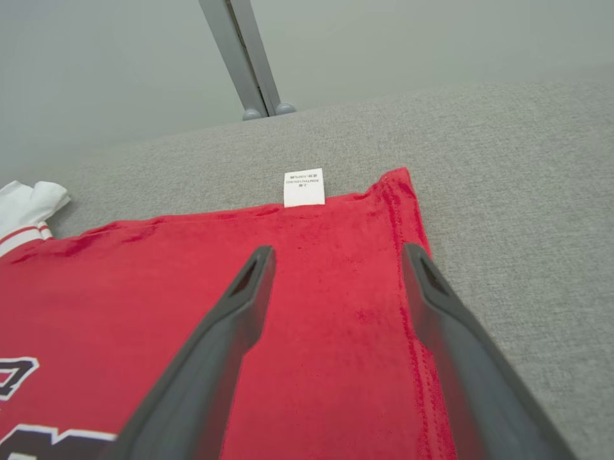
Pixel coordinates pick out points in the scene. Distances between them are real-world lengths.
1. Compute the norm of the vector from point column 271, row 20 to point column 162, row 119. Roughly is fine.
30 centimeters
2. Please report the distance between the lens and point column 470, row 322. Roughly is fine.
7 centimeters
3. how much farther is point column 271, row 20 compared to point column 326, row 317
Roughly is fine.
35 centimeters
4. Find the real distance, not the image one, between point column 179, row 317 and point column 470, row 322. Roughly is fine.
15 centimeters
